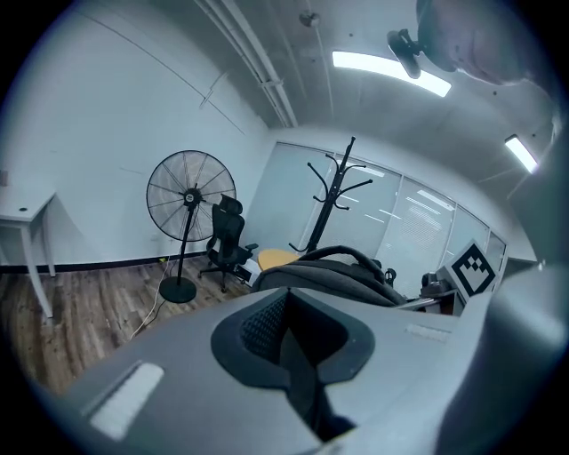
Q1. What depth does the camera see the surface at (240,201) at?
A1. about 2.24 meters

Q2. The surface at (214,125) to the backpack at (331,277), how far? Answer unknown if you can't see it.
A2. about 2.08 meters

